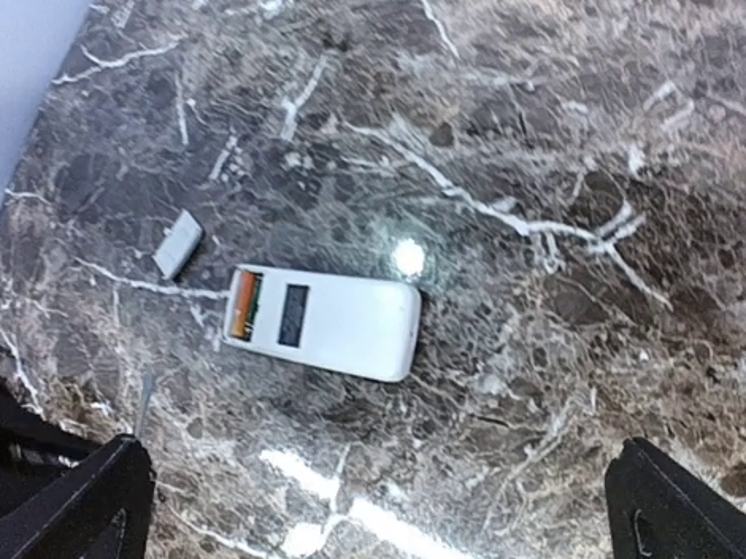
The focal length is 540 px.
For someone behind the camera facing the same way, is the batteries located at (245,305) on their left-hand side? yes
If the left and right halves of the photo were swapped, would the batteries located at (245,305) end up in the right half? yes
